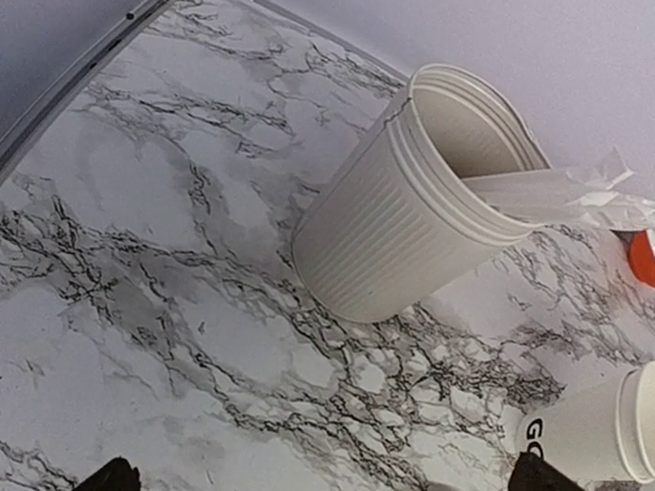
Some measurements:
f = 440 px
### how much farther is the point at (242, 225) compared to the point at (215, 369)
Round it.
5 centimeters

### Relative to the camera, is the point at (518, 184) farther off than the point at (591, 125)?
no

### For my depth test, please say which of the point at (292, 115) and the point at (503, 193) is the farther object.
the point at (292, 115)

### distance from the point at (335, 12) to the point at (591, 125)? Round it.
35 centimeters

### What distance separates the point at (335, 12) from the camera? Round it.
47 centimeters

